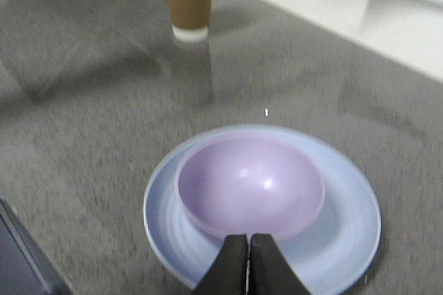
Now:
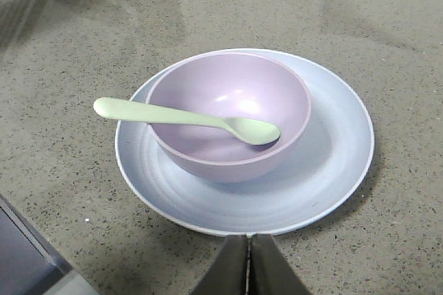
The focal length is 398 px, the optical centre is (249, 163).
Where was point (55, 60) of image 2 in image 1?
[96, 116]
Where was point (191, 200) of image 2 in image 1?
[206, 264]
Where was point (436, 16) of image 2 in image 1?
out of view
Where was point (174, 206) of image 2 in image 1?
[189, 268]
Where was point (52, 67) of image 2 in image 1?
[93, 121]
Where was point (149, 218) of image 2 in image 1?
[164, 277]
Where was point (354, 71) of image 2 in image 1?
[366, 157]
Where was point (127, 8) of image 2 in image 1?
[166, 75]
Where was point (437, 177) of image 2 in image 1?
[437, 270]
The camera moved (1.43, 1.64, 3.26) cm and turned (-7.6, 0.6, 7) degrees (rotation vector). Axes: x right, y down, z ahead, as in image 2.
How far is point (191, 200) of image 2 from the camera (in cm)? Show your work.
Match in image 1: (206, 264)
Lens distortion: small
Corrected for the turn = (206, 264) rotated by (7.6, -0.6, -7) degrees = (212, 214)
Shift in x = 212 - 191 = 21 px
Pixels from centre = 212 - 249 = -37 px
Depth = (focal length * move right - pixels from centre * move ahead) / shift = (398 * 1.43 - (-37) * 3.26) / 21 = (569.14 - (-120.62)) / 21 = 689.76 / 21 = 32.8 cm
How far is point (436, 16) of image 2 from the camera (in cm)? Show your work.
Match in image 1: out of view, so can't triangulate
Estimated depth ≈ 52.8 cm
